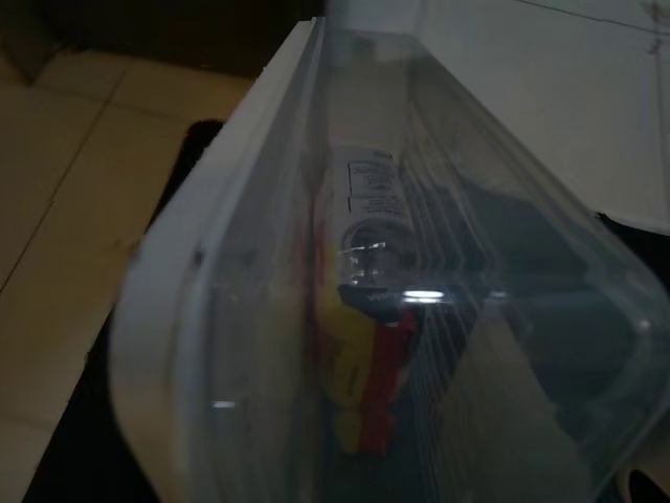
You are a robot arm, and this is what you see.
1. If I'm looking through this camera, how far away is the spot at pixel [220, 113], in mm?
~829 millimetres
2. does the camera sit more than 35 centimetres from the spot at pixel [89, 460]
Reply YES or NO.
YES
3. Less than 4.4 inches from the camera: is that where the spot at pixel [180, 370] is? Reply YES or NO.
YES
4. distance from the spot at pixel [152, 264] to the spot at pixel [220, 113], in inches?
~32.9 inches
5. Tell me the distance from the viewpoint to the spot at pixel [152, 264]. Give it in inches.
~2.6 inches
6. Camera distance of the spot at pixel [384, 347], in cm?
~10.2 centimetres
